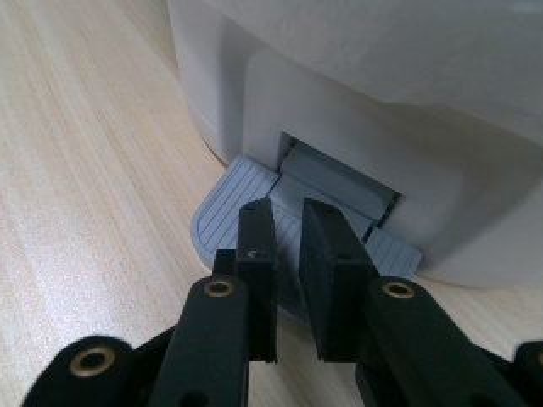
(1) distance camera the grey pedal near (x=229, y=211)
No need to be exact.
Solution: 4 inches
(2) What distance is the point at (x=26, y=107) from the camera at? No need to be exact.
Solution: 6 inches
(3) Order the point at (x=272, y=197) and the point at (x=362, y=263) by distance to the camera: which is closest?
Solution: the point at (x=362, y=263)
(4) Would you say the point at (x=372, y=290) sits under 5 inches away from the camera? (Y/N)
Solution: Y
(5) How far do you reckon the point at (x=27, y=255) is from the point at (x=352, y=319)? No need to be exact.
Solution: 4 inches
